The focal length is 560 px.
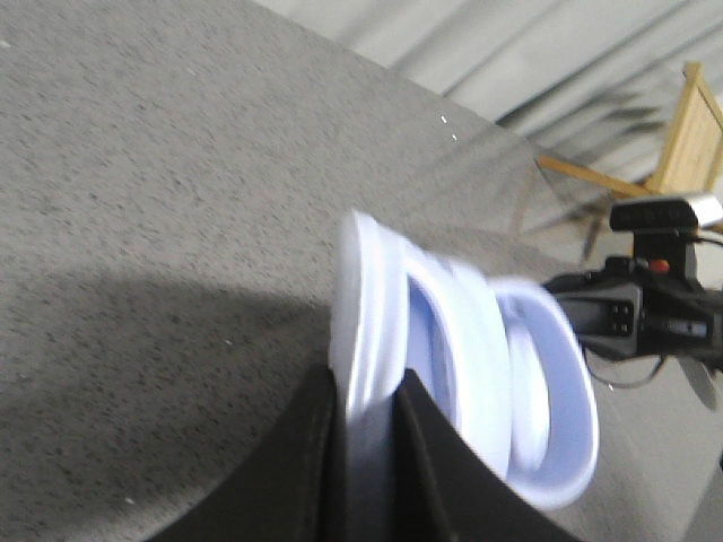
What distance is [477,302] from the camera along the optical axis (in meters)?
0.177

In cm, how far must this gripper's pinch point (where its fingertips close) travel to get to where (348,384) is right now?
0.5

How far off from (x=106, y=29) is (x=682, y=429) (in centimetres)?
101.8

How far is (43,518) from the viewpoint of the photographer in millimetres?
214

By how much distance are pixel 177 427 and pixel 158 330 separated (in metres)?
0.050

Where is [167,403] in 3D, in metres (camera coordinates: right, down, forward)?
(-0.094, 0.075, 0.272)

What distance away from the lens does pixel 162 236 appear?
0.313 metres

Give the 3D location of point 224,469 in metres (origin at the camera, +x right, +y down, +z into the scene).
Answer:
(-0.069, 0.110, 0.279)

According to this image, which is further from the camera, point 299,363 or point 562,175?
point 562,175

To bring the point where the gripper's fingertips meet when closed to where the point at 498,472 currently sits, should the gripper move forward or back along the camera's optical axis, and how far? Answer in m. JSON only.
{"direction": "forward", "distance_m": 0.054}

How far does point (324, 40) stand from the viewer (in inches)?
22.59

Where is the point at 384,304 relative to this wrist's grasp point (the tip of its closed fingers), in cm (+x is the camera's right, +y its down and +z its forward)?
(0.6, -2.0, 1.7)

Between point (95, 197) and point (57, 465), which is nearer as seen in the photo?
point (57, 465)

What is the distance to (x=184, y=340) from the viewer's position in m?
0.295

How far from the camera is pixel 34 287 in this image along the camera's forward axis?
0.819ft

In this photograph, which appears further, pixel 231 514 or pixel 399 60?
pixel 399 60

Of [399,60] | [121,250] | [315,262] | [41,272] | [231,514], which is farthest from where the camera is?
[399,60]

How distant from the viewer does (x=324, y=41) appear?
57.3 centimetres

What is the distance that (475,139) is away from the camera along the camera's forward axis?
0.800 meters

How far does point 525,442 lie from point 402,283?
135 mm

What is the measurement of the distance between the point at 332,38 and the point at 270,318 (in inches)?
14.15

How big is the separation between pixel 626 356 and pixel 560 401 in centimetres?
14.4

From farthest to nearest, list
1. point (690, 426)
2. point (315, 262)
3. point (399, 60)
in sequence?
point (690, 426) → point (399, 60) → point (315, 262)

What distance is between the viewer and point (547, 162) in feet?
3.314

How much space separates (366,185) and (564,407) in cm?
30.4

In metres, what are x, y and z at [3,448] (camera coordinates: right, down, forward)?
(-0.136, 0.076, 0.214)

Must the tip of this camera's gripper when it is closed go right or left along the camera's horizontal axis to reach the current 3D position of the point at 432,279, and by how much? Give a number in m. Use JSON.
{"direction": "right", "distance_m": 0.021}
